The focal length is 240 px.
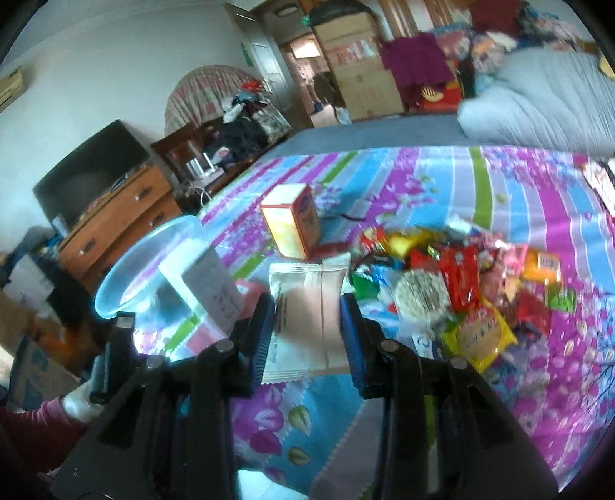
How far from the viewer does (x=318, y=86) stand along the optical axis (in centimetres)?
360.1

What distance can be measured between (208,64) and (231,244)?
227.7 centimetres

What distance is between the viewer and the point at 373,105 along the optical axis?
55.58 inches

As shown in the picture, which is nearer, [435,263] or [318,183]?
[435,263]

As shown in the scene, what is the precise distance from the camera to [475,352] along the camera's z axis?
202 millimetres

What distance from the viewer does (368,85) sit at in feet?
4.33

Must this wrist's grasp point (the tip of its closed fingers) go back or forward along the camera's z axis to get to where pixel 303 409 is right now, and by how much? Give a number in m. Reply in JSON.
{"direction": "forward", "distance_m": 0.121}

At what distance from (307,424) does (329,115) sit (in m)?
4.61

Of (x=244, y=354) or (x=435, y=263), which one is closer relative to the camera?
(x=244, y=354)

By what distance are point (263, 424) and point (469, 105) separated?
1.03 metres

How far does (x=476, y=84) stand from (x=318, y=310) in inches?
69.54

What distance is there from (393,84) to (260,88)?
1375 millimetres

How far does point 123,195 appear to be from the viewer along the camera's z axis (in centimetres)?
98.0

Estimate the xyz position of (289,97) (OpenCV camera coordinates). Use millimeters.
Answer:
(-162, -1718, 2391)

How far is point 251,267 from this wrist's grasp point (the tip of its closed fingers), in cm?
40.3

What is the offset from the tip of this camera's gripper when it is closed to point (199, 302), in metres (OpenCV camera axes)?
(-0.133, 0.037, 0.146)

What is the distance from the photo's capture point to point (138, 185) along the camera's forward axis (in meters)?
1.04

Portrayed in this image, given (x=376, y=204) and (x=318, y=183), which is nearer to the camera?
(x=376, y=204)

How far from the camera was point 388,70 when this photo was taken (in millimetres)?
1173

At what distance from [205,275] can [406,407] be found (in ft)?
0.90

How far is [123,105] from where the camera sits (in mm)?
1203

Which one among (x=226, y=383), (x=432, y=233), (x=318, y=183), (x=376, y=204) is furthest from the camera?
(x=318, y=183)

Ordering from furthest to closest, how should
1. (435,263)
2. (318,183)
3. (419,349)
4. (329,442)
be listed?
(318,183) > (435,263) > (419,349) > (329,442)

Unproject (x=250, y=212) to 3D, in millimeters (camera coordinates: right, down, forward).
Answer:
(-165, -101, 729)

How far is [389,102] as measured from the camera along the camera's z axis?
1328mm

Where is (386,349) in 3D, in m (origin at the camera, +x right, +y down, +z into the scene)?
(0.029, 0.036, 0.073)

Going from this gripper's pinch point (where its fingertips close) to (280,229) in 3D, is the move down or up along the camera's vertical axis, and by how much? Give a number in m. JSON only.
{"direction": "up", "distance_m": 0.064}
